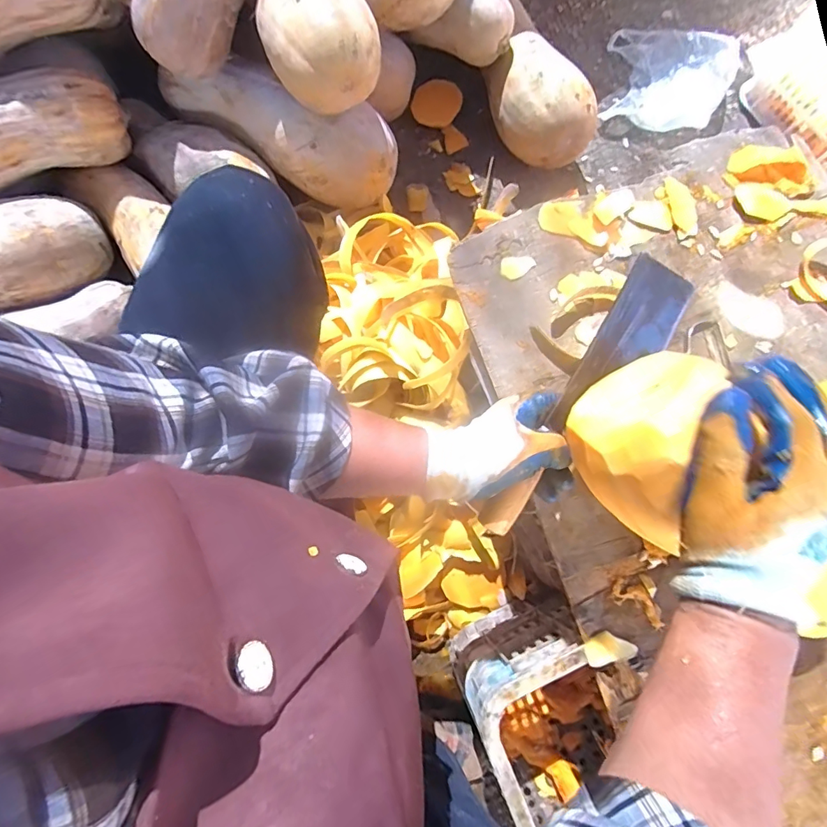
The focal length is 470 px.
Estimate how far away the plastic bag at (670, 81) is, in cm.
93.8
